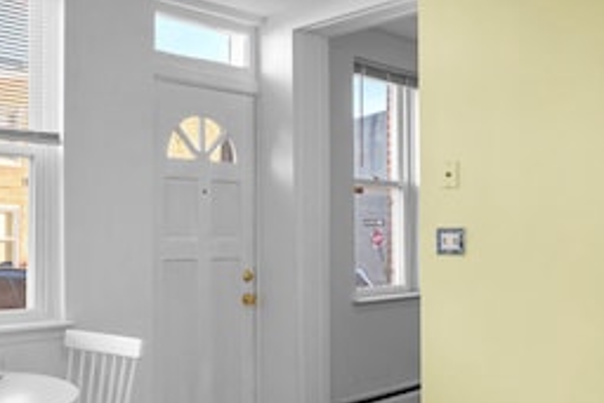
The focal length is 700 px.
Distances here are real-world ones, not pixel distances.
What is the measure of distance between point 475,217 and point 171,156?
1.52 meters

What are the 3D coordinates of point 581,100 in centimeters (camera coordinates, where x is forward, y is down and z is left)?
(307, -39, -104)

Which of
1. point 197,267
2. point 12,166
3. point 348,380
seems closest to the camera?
point 12,166

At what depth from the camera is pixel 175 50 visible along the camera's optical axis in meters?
3.78

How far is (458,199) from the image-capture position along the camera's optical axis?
3381mm

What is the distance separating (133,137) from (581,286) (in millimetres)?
2047

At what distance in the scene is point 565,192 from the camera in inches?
122

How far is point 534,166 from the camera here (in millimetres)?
3177

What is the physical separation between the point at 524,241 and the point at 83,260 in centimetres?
192

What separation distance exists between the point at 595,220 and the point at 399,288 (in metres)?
2.20

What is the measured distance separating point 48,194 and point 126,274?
57 centimetres

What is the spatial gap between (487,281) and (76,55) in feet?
6.94

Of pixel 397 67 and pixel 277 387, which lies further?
pixel 397 67

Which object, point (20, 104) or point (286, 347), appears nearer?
point (20, 104)

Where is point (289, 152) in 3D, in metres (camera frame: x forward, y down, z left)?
(4.05, -0.28, 0.10)

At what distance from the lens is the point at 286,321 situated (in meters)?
4.01

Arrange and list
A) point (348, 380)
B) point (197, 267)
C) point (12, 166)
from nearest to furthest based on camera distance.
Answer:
1. point (12, 166)
2. point (197, 267)
3. point (348, 380)

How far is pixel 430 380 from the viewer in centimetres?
344

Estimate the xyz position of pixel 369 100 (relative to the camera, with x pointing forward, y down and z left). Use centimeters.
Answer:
(494, -67, -40)

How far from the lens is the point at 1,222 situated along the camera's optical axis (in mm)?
2912

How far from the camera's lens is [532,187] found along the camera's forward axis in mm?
3179

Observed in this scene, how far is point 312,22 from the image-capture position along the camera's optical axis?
3976 mm

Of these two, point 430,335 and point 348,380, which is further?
point 348,380
